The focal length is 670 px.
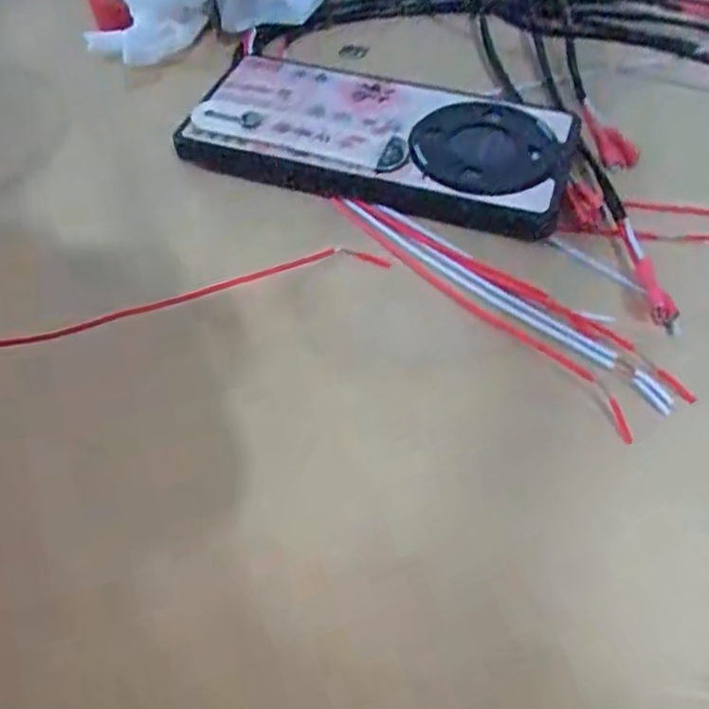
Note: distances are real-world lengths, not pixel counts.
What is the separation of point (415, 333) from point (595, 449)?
0.071 metres

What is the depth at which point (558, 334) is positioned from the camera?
0.234 m

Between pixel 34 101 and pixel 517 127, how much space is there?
0.836ft

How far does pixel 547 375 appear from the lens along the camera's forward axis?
0.731 feet

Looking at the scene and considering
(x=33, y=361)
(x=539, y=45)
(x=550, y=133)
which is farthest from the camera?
(x=539, y=45)

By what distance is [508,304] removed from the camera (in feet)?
0.796

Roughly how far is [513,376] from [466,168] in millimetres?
94

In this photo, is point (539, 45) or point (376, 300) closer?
point (376, 300)

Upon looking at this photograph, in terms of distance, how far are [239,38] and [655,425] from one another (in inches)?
11.59

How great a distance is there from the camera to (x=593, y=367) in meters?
0.225

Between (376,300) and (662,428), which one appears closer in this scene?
(662,428)

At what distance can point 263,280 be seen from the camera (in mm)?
249

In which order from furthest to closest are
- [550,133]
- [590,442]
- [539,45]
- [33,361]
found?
[539,45] > [550,133] > [33,361] > [590,442]

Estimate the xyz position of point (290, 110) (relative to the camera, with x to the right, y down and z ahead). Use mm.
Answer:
(-28, -107, 295)

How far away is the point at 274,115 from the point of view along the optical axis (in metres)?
0.290

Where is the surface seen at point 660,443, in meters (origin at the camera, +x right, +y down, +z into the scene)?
(0.096, 0.028, 0.210)

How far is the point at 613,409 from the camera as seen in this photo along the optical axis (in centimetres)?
21.3

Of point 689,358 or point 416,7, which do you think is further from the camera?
point 416,7

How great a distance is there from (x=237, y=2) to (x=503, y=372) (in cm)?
24.9

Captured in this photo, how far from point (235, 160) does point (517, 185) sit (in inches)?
4.69

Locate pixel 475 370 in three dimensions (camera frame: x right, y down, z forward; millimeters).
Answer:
(41, 5, 228)

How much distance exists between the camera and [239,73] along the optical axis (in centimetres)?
31.5

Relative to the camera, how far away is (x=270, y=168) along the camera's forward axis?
11.18 inches
